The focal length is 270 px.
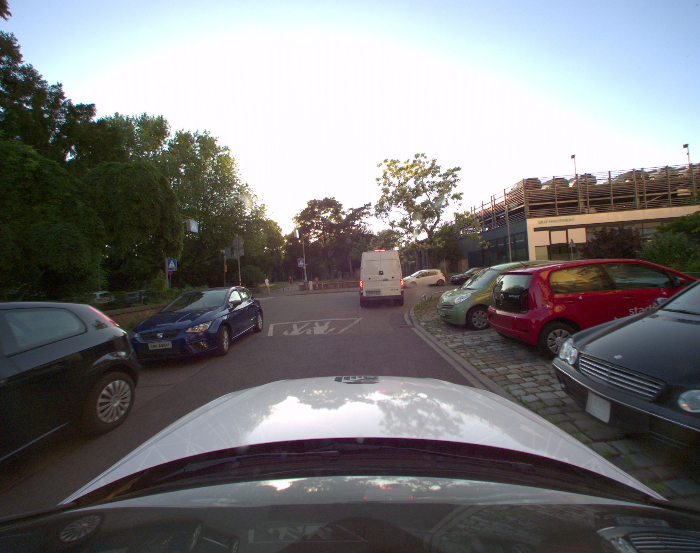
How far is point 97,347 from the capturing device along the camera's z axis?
285cm

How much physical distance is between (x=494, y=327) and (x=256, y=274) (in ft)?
95.3

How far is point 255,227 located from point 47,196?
24367mm

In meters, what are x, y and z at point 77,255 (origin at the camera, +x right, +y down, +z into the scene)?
(-7.14, -0.54, 7.17)

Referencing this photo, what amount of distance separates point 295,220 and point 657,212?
4381 centimetres

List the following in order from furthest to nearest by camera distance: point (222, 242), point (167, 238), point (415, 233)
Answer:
1. point (222, 242)
2. point (415, 233)
3. point (167, 238)

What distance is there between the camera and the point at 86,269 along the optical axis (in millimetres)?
7501

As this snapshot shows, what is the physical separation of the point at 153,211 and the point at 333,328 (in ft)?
23.0

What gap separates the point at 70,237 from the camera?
710cm

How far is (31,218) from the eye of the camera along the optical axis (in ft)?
22.9

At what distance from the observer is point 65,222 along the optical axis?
741cm

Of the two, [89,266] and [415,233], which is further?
[415,233]

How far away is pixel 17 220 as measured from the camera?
6.81m

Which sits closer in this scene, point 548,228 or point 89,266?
point 89,266

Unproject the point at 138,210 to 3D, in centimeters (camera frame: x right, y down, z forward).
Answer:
(-666, -204, 858)

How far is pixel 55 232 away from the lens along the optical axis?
6946 millimetres

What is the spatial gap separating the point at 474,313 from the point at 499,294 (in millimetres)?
1618

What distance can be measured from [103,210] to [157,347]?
6.20 metres

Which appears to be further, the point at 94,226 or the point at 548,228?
the point at 548,228

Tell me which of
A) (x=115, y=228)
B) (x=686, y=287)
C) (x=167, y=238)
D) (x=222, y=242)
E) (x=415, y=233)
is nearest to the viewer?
(x=686, y=287)

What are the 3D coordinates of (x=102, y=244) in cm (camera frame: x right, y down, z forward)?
(-734, -95, 811)

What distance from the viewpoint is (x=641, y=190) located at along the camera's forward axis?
2950cm

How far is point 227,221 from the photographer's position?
34.0 meters
